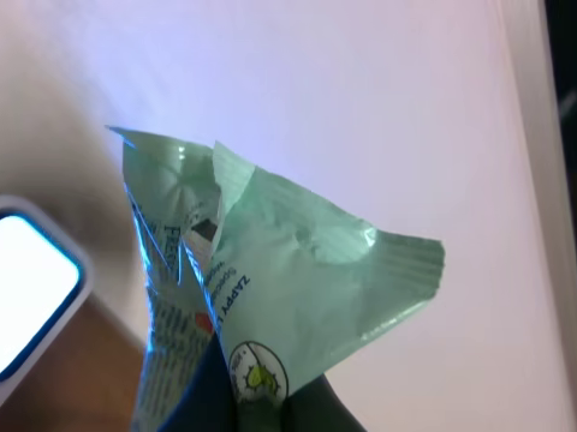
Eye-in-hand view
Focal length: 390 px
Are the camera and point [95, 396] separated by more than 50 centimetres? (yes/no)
no

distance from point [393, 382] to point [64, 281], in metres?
approximately 0.297 metres

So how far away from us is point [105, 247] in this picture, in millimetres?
approximately 302 millimetres

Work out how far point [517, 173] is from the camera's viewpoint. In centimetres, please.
approximately 25.9 centimetres

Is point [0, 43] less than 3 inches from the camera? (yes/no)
no

